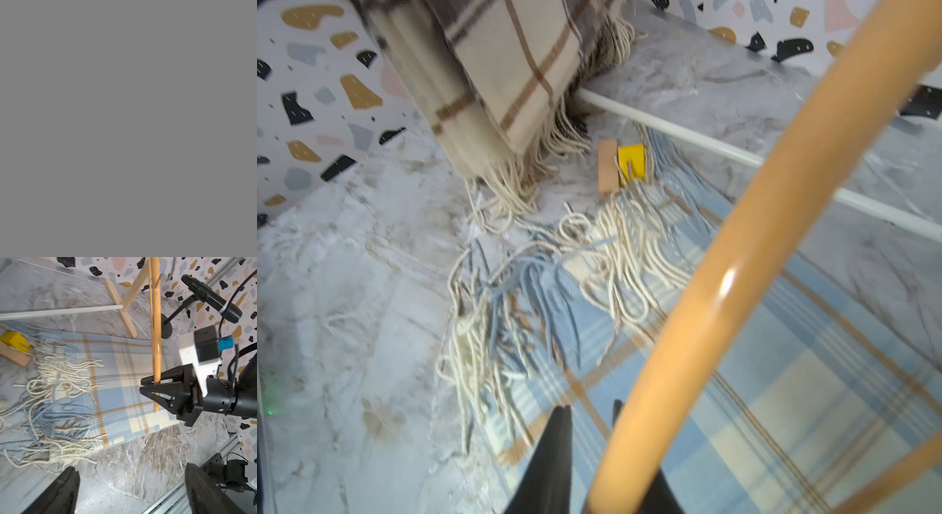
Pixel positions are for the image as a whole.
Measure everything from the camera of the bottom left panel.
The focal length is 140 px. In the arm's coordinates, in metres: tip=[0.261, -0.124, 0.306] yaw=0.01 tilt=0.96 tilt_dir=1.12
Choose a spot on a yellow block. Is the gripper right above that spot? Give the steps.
Yellow block: pixel (14, 340)
Spot straight below the gripper: (66, 455)
Error right in the image ≈ -0.137 m
Error up in the image ≈ 0.217 m
Image right, in the arm's axes = (cos(yaw), sin(yaw)) = (cos(0.01), sin(0.01)) = (1.000, 0.010)
Image up, in the arm's axes = (-sin(yaw), cos(yaw)) = (-0.010, 1.000)
Move = error right × image right + error up × image up = -0.137 × (1.000, 0.010) + 0.217 × (-0.010, 1.000) = (-0.139, 0.216) m
Goal = tip + move = (0.261, -0.124) + (-0.139, 0.216) = (0.122, 0.092) m
Distance to move = √((-0.139)² + 0.216²) = 0.257 m
Lined up (within 0.02 m)? 0.257 ≥ 0.02, so no
